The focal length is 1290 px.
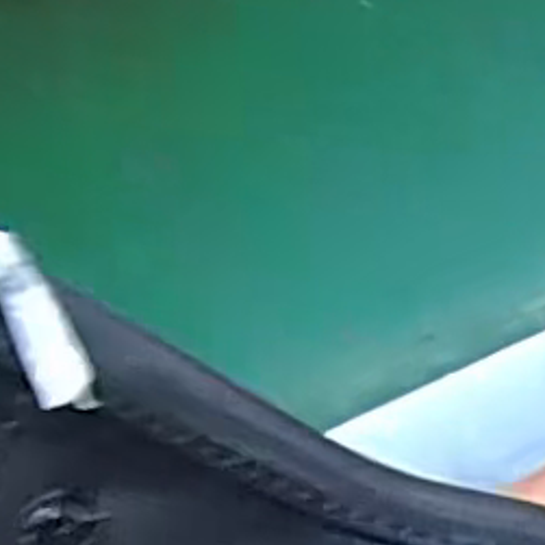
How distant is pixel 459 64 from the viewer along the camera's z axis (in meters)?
1.42

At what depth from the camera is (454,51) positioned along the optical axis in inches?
55.58

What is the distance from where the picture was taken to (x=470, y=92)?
1451mm

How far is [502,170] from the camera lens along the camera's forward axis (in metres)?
1.52
